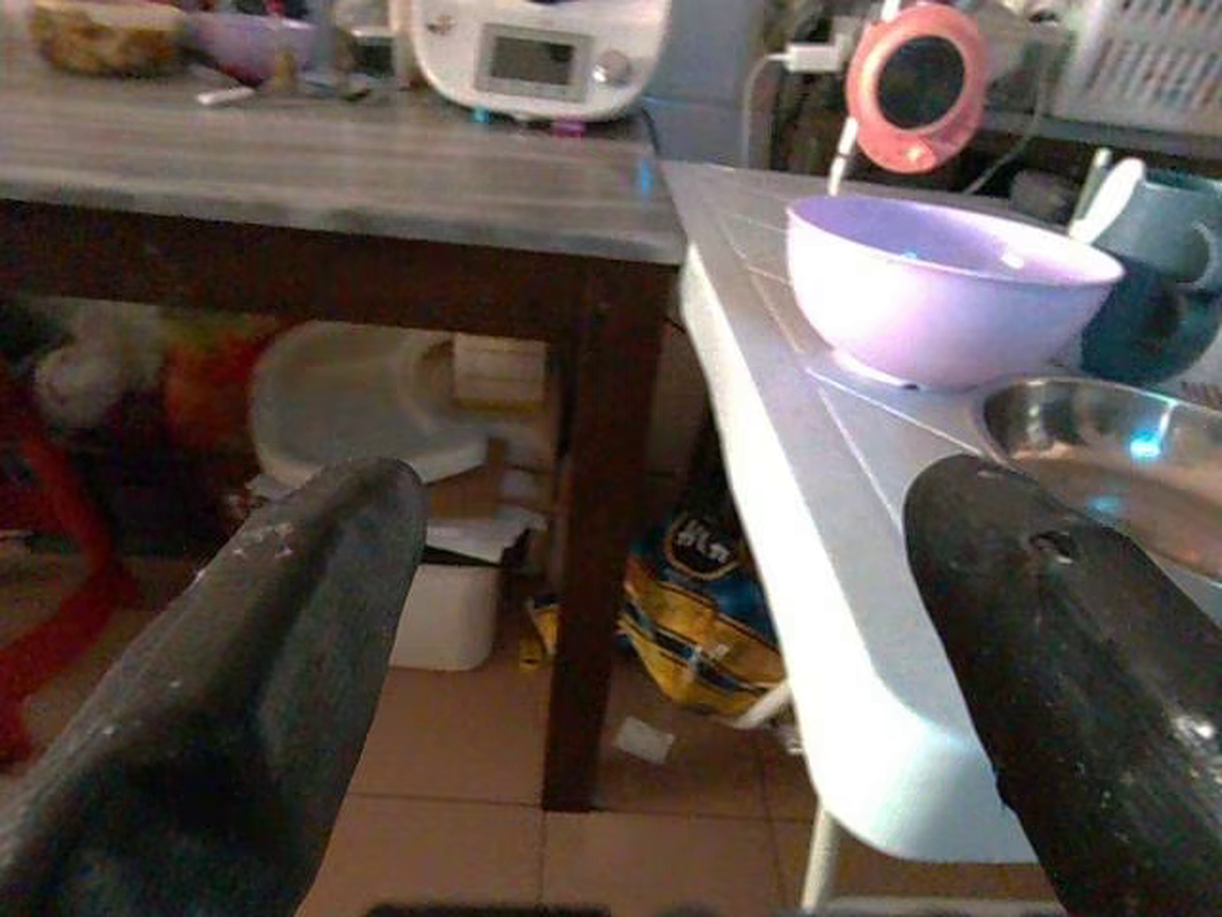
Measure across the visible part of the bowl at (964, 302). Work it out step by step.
Actual size ≈ 11.9 cm
Edges: (789, 271), (1084, 324)
Size in pixels = √((1084 − 789)² + (324 − 271)²) = 300 px
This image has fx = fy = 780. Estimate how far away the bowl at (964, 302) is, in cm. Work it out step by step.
Depth = focal length × actual size / size in pixels = 780 × 11.9 / 300 = 30.9 cm
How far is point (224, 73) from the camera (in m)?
0.868
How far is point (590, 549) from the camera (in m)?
0.687
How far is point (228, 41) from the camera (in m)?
0.860
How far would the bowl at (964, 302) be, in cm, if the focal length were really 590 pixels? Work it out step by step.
Depth = focal length × actual size / size in pixels = 590 × 11.9 / 300 = 23.4 cm
